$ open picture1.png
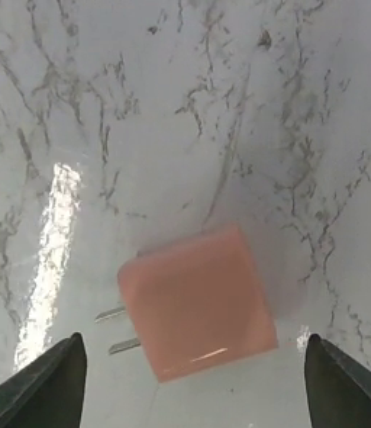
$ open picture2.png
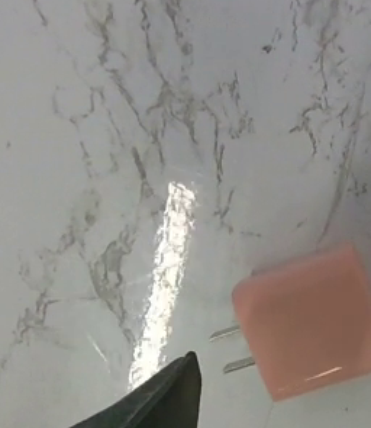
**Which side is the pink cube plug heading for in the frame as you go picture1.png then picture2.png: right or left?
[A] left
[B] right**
B

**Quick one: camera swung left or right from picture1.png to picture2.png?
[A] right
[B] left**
B

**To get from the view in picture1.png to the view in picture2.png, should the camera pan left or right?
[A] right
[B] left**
B

